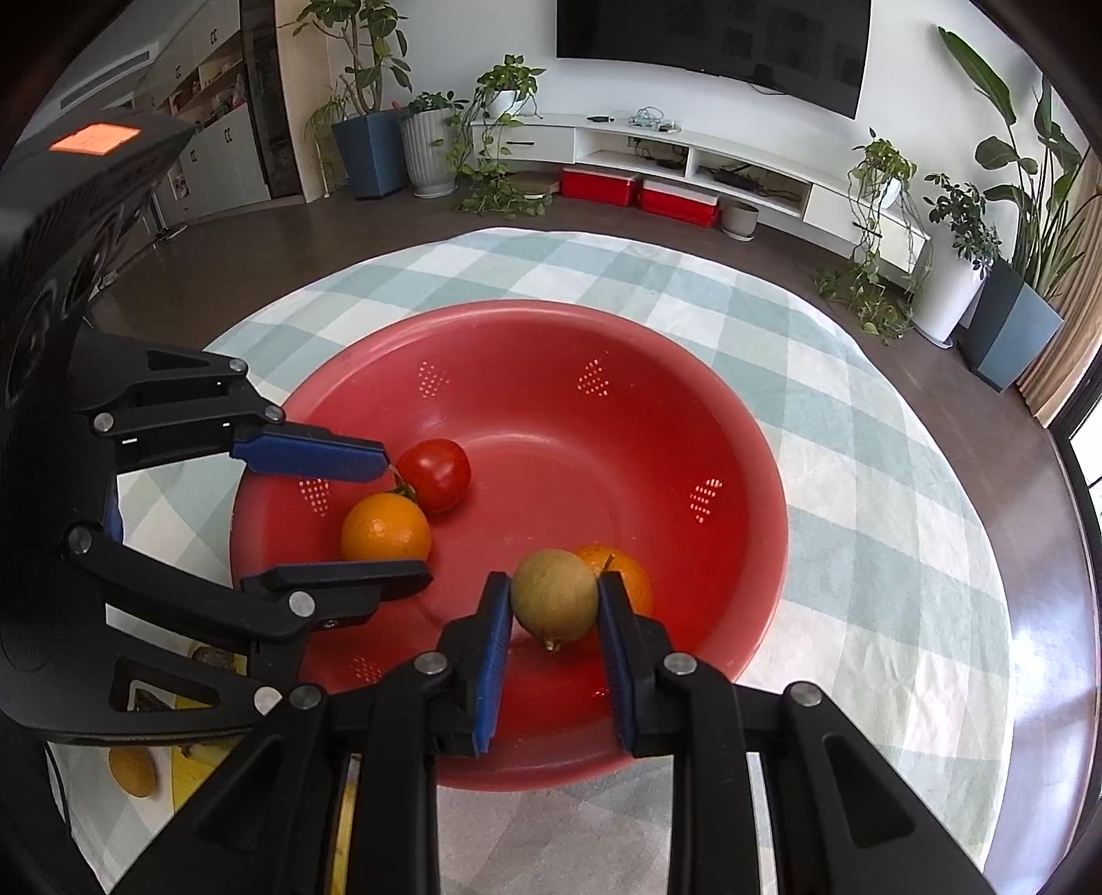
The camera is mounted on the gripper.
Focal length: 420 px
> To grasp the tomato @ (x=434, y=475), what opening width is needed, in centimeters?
Approximately 2.7 centimeters
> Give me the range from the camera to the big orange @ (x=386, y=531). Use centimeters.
Approximately 14.4 centimeters
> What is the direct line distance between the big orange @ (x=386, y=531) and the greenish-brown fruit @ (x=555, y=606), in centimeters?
Approximately 7.3 centimeters
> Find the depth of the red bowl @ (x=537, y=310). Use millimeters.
Approximately 190 millimeters
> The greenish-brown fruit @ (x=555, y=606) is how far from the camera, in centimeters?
Approximately 10.6 centimeters
